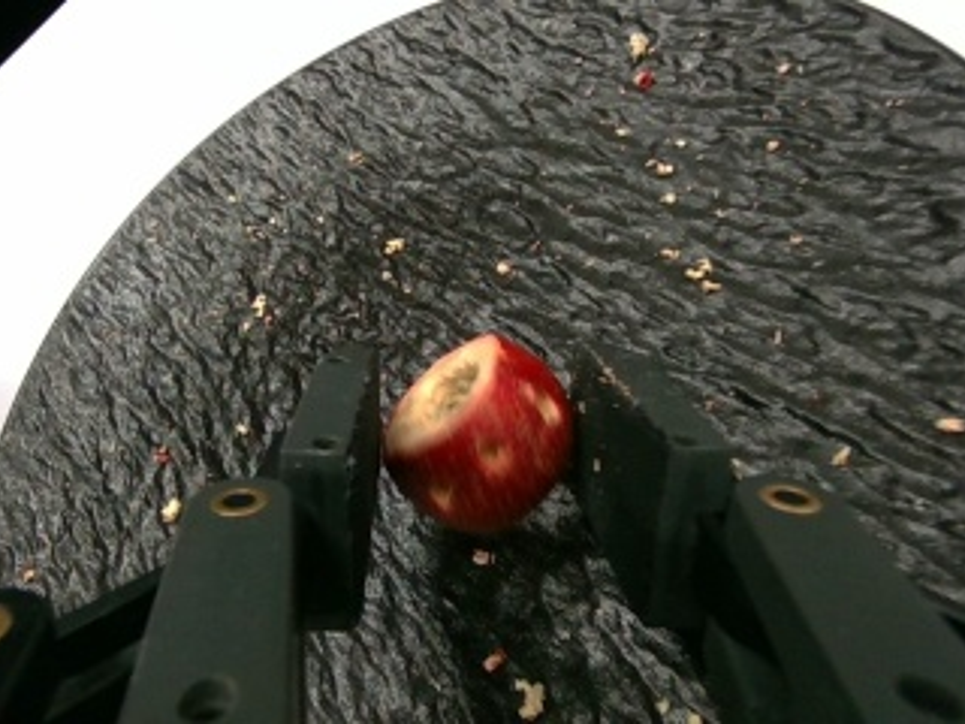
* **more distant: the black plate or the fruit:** The black plate
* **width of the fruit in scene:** 1.0 inches
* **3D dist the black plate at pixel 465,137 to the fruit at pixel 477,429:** 3.8 inches
